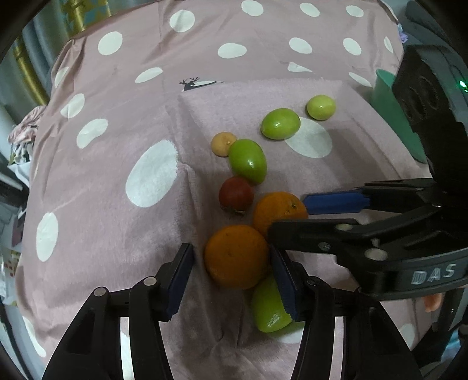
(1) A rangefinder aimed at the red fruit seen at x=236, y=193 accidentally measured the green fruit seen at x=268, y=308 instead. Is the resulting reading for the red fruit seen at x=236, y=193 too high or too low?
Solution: too low
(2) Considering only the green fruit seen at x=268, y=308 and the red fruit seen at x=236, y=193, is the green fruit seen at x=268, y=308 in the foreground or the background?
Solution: the foreground
